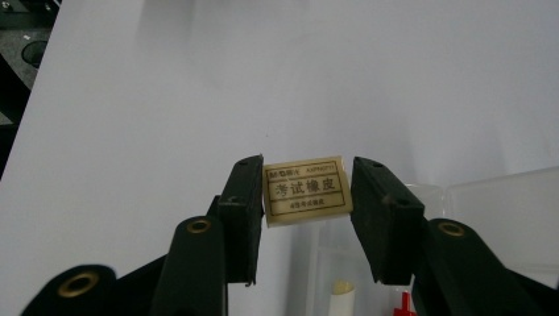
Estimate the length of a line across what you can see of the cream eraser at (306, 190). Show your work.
Physical size ≈ 1.8 cm
Endpoints: (303, 161), (310, 219)
Size in the image = sqrt((310 - 303)^2 + (219 - 161)^2) = 58 px
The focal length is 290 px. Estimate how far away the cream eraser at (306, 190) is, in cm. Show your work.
Depth = focal length * physical size / size in the image = 290 * 1.8 / 58 = 9.0 cm
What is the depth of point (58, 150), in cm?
18.1
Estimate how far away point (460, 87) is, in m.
0.21
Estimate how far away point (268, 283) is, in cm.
15.9
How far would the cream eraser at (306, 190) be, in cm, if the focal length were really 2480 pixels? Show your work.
Depth = focal length * physical size / size in the image = 2480 * 1.8 / 58 = 77.0 cm
